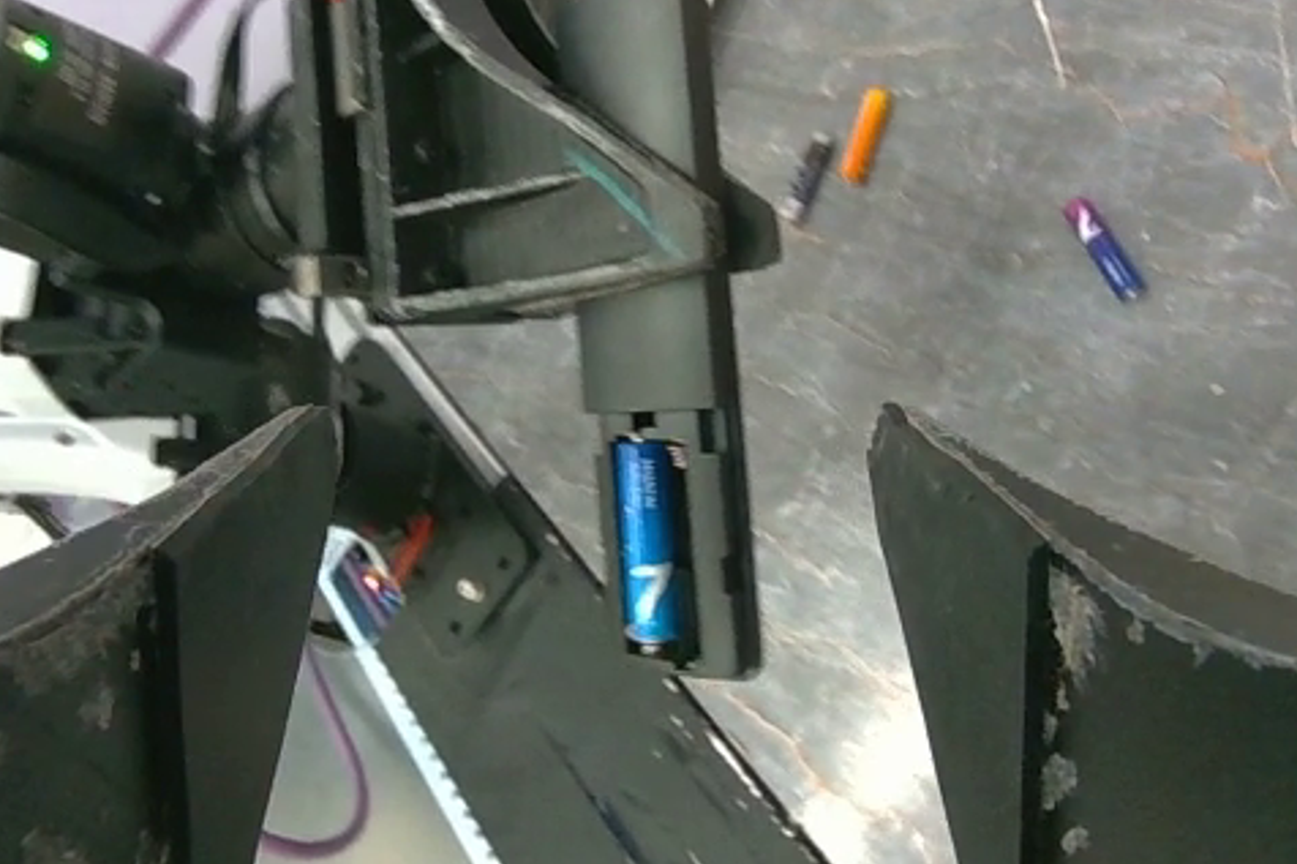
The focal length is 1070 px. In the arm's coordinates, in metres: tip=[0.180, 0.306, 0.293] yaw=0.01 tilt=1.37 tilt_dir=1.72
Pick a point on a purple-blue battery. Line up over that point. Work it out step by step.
Purple-blue battery: at (1083, 213)
Spot straight below the gripper: (1091, 639)
Gap right in the picture: about 0.030 m
Gap up in the picture: about 0.151 m
Picture right, in the arm's axes = (cos(yaw), sin(yaw)) = (cos(0.01), sin(0.01)) = (1.000, 0.010)
Picture up, in the arm's axes = (-sin(yaw), cos(yaw)) = (-0.010, 1.000)
Move = gap right * picture right + gap up * picture up = 0.030 * (1.000, 0.010) + 0.151 * (-0.010, 1.000) = (0.028, 0.151) m
Target = tip + move = (0.180, 0.306) + (0.028, 0.151) = (0.208, 0.457) m
Distance to move = sqrt(0.028^2 + 0.151^2) = 0.154 m
Already lined up (within 0.02 m)? 0.154 >= 0.02, so no
